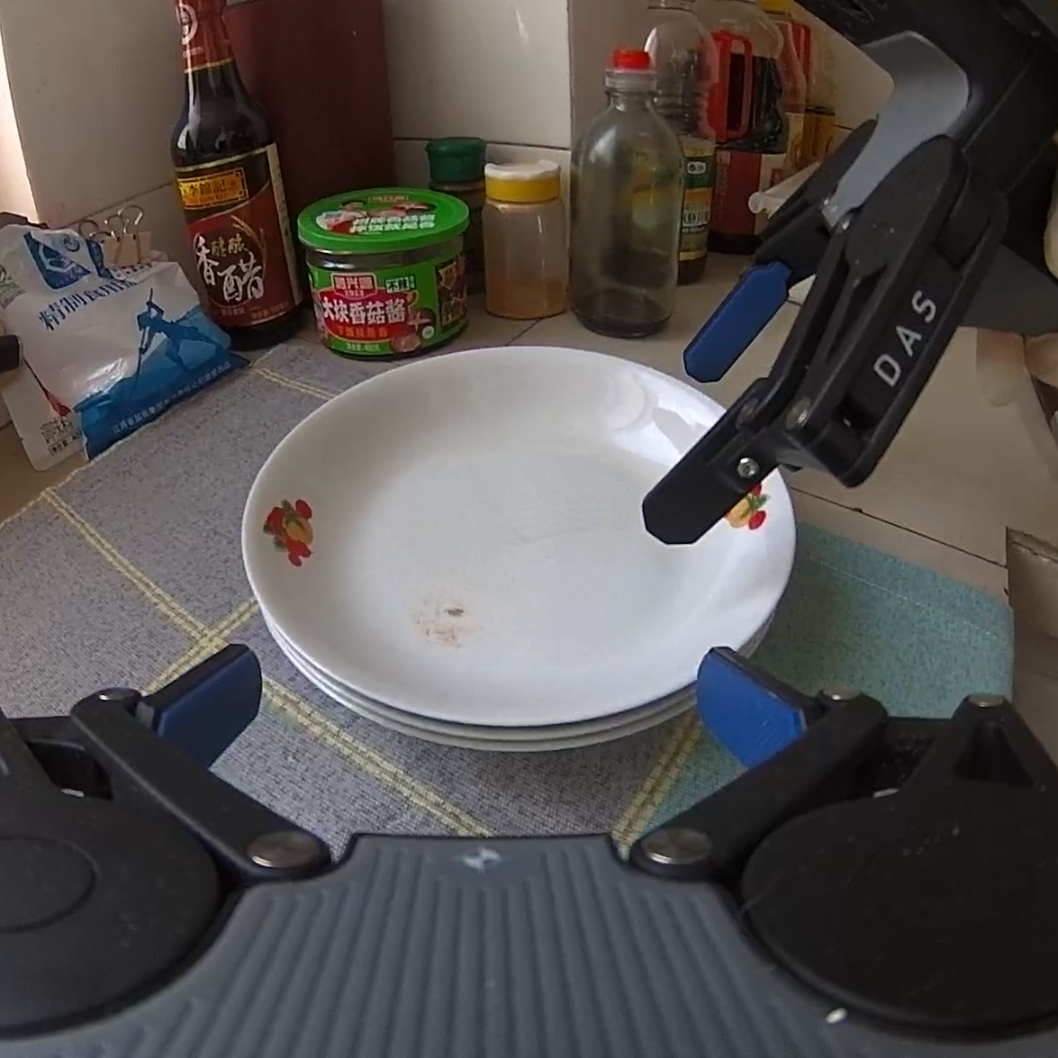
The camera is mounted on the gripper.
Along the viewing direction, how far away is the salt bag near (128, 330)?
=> 13.2 in
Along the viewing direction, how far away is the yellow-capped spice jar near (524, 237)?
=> 15.6 in
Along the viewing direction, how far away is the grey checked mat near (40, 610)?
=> 9.6 in
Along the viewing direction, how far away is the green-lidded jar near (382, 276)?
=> 14.0 in
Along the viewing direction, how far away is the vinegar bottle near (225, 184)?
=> 13.6 in
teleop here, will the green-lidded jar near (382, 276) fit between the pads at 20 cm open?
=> yes
